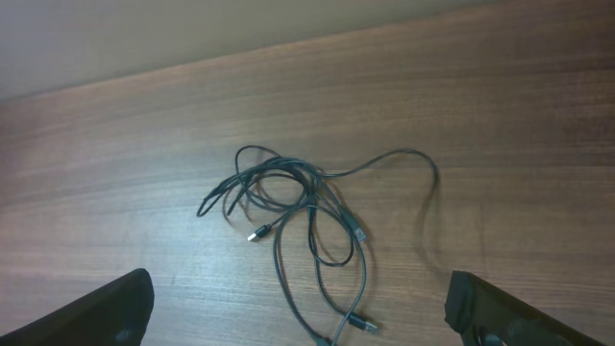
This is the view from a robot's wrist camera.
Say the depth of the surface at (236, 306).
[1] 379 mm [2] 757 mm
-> 1
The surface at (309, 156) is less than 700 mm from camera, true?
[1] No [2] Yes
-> 2
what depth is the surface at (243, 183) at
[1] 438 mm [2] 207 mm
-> 1
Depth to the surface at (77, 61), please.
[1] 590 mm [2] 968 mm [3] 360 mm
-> 1
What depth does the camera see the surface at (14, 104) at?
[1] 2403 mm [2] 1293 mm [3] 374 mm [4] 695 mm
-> 4
